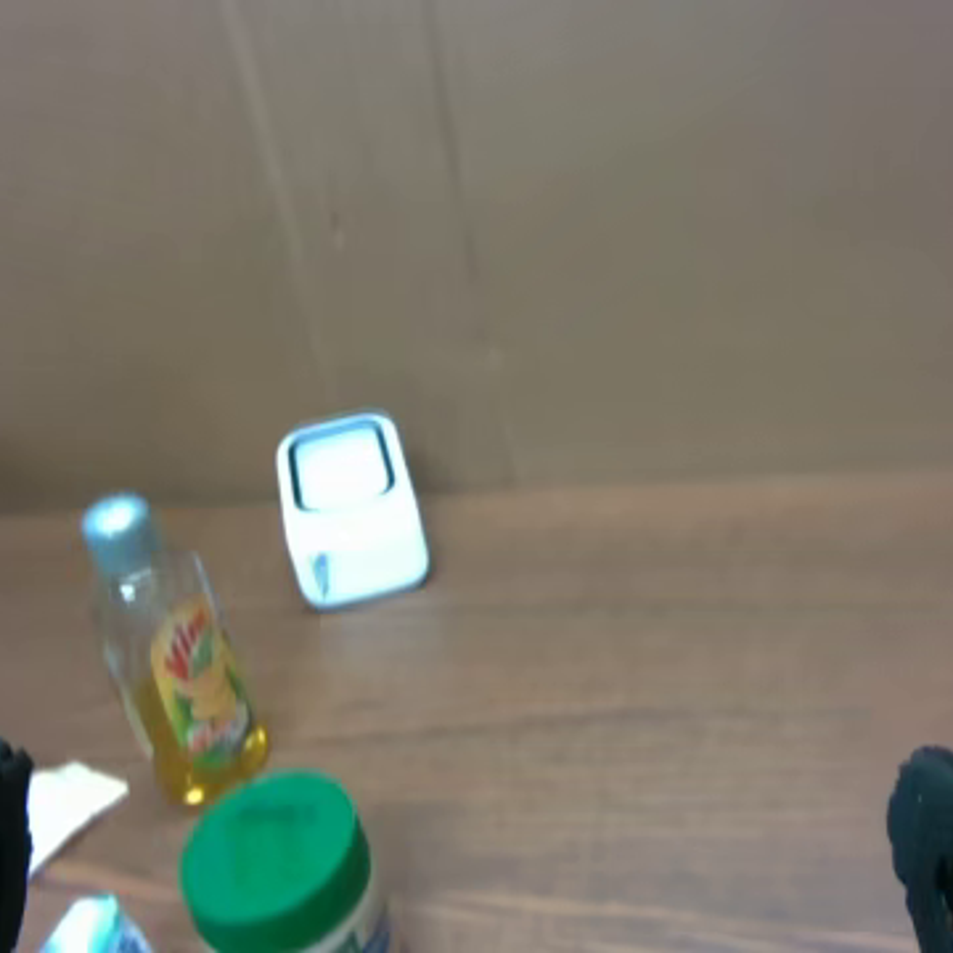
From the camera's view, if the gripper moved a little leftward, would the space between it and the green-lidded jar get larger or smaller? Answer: smaller
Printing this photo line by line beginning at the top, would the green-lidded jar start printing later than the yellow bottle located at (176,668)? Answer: yes
